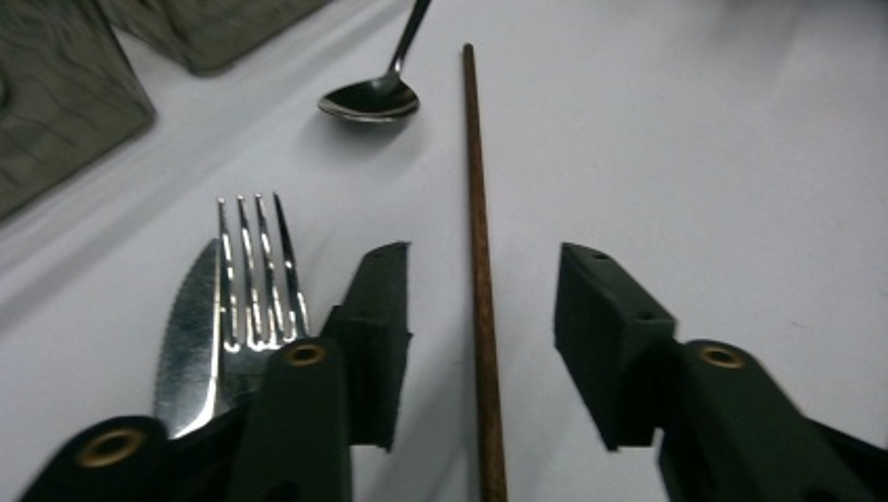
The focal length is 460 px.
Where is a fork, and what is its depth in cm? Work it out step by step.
Pixel: (262, 318)
Opposite edges: (218, 301), (301, 297)
Apparent span = √((301 − 218)² + (301 − 297)²) = 83 px
True span ≈ 2.3 cm
Depth = focal length × true span ÷ apparent span = 460 × 2.3 ÷ 83 = 12.7 cm
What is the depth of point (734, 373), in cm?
6.3
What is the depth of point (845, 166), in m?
0.20
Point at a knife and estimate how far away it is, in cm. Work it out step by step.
Pixel: (189, 354)
Opposite edges: (166, 335), (217, 340)
Apparent span = √((217 − 166)² + (340 − 335)²) = 51 px
True span ≈ 1.3 cm
Depth = focal length × true span ÷ apparent span = 460 × 1.3 ÷ 51 = 11.7 cm
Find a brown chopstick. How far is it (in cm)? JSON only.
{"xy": [495, 452], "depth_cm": 11.9}
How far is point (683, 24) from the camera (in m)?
0.24
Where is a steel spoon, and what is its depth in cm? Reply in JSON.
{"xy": [380, 99], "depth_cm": 17.8}
